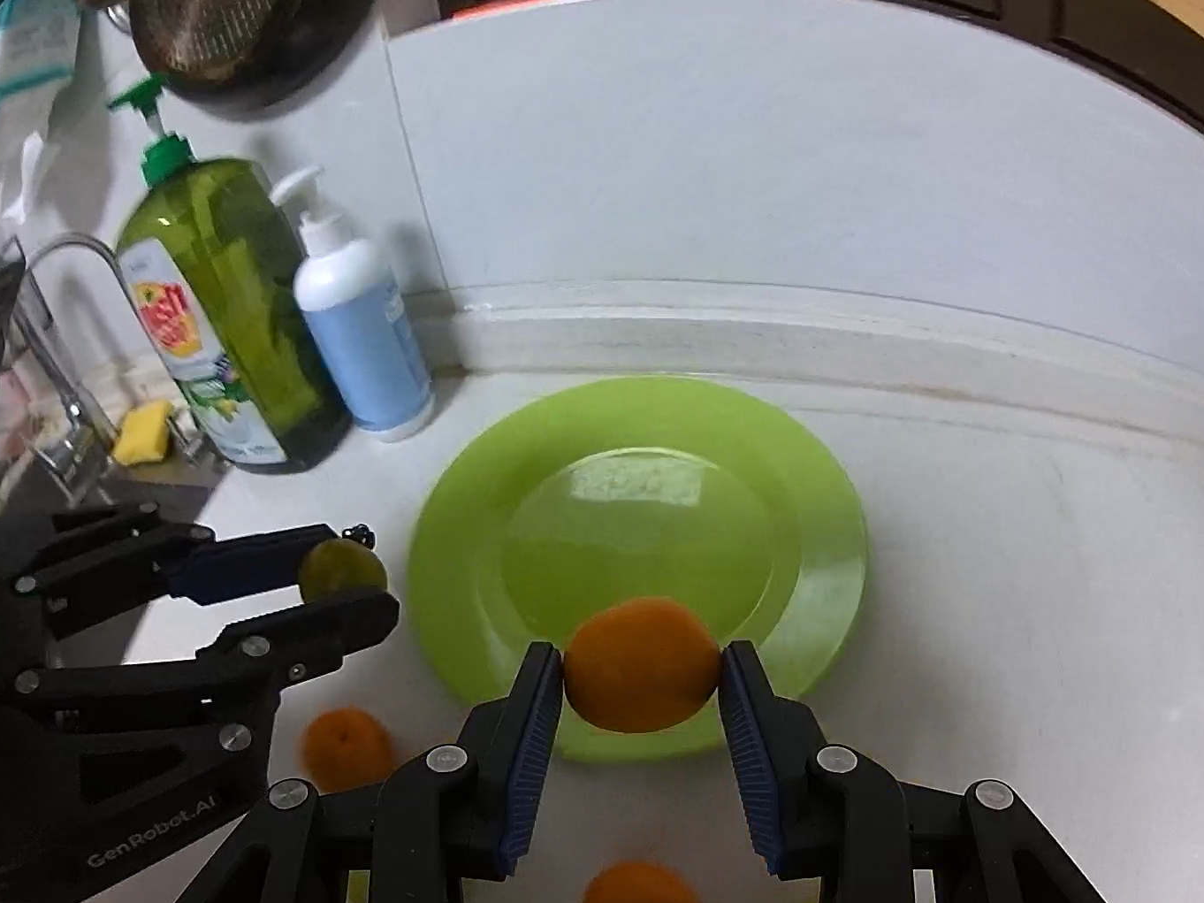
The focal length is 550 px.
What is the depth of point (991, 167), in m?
0.22
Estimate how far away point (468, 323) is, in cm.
34.9
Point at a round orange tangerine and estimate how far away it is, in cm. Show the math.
Pixel: (642, 667)
Edges: (565, 671), (719, 659)
Size in the image = √((719 − 565)² + (671 − 659)²) = 154 px
Real size ≈ 3.3 cm
Distance from the camera = focal length × real size ÷ size in the image = 550 × 3.3 ÷ 154 = 11.8 cm
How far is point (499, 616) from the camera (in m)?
0.24
